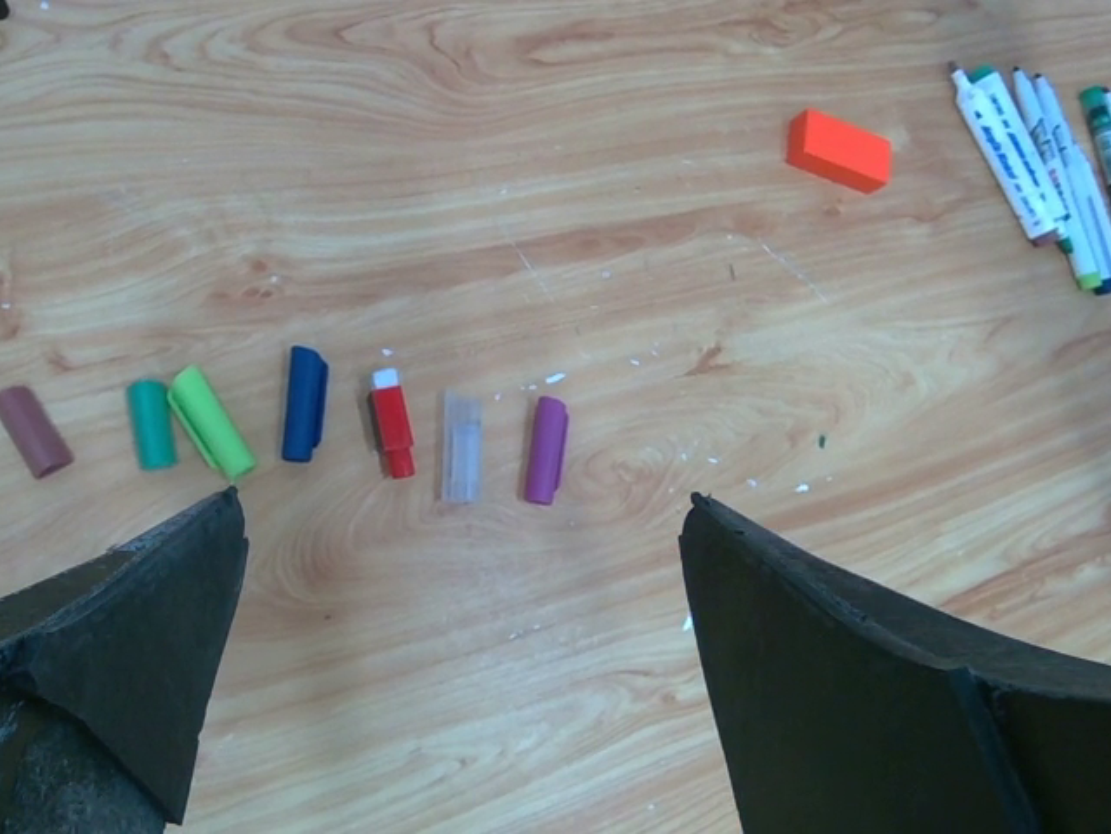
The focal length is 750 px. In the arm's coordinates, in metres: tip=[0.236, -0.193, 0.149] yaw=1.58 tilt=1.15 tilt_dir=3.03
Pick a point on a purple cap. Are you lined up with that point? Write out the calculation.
Purple cap: pixel (552, 421)
Going straight down, the gripper lands at: (368, 556)
Offset right in the image ~ 0.068 m
Offset up in the image ~ 0.053 m
Image right, in the arm's axes = (cos(yaw), sin(yaw)) = (cos(1.58), sin(1.58)) = (-0.009, 1.000)
Image up, in the arm's axes = (-sin(yaw), cos(yaw)) = (-1.000, -0.009)
Move = offset right * image right + offset up * image up = 0.068 * (-0.009, 1.000) + 0.053 * (-1.000, -0.009) = (-0.054, 0.068) m
Goal = tip + move = (0.236, -0.193) + (-0.054, 0.068) = (0.182, -0.125) m
Distance to move = sqrt((-0.054)**2 + 0.068**2) = 0.087 m
Lined up (within 0.02 m)? 0.087 >= 0.02, so no
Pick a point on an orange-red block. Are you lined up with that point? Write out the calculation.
Orange-red block: pixel (834, 148)
Going straight down, the gripper lands at: (368, 556)
Offset right in the image ~ 0.213 m
Offset up in the image ~ 0.197 m
Image right, in the arm's axes = (cos(yaw), sin(yaw)) = (cos(1.58), sin(1.58)) = (-0.009, 1.000)
Image up, in the arm's axes = (-sin(yaw), cos(yaw)) = (-1.000, -0.009)
Move = offset right * image right + offset up * image up = 0.213 * (-0.009, 1.000) + 0.197 * (-1.000, -0.009) = (-0.199, 0.211) m
Goal = tip + move = (0.236, -0.193) + (-0.199, 0.211) = (0.037, 0.018) m
Distance to move = sqrt((-0.199)**2 + 0.211**2) = 0.290 m
Lined up (within 0.02 m)? 0.290 >= 0.02, so no
